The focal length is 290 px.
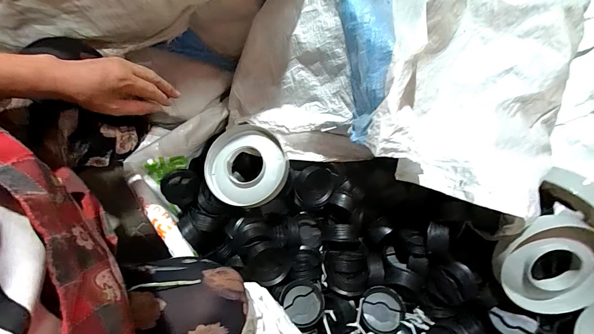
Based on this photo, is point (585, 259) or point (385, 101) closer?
point (385, 101)

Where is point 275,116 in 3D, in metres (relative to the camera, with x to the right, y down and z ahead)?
(-0.041, -0.099, 0.577)

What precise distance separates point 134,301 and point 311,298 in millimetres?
293

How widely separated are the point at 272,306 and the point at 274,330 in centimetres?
3.6

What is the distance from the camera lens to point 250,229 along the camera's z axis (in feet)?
1.760

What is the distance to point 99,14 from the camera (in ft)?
1.385

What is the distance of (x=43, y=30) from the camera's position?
18.35 inches

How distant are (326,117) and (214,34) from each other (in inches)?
11.25

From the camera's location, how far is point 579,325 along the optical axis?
457 mm

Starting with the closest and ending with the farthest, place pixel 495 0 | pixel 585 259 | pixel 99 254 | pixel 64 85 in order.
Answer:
pixel 99 254 < pixel 64 85 < pixel 585 259 < pixel 495 0

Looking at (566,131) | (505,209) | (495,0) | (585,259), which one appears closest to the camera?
(505,209)

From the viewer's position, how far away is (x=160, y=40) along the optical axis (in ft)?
1.655

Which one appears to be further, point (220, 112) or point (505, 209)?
point (220, 112)

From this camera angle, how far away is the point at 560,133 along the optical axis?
0.589m

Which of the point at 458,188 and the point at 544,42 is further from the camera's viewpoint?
the point at 544,42

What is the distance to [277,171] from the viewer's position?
0.607 meters

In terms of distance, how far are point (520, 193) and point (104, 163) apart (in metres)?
0.705

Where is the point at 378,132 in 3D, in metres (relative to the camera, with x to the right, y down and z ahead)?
(0.113, -0.047, 0.405)

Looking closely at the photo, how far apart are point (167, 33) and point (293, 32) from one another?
20.8 centimetres

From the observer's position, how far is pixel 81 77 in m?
0.364

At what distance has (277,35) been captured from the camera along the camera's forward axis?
0.510 m

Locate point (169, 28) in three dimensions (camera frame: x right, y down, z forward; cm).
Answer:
(-20.7, -22.5, 47.7)

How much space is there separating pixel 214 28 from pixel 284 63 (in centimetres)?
16.6
